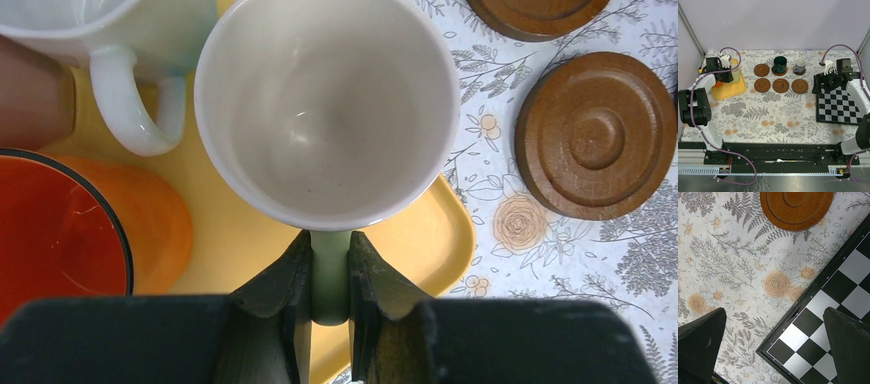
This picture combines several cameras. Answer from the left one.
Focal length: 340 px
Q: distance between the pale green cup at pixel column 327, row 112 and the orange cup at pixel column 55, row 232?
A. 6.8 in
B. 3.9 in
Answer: A
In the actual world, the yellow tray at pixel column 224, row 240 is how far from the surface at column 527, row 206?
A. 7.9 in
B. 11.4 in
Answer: A
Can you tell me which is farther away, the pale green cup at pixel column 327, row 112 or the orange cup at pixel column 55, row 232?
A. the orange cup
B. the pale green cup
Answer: A
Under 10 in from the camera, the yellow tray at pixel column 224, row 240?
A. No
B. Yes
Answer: B
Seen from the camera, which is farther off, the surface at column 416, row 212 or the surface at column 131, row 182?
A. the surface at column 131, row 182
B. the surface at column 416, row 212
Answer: B
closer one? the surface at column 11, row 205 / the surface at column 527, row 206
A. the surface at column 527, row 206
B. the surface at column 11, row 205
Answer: B
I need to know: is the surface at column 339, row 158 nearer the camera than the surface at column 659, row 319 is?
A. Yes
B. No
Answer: A
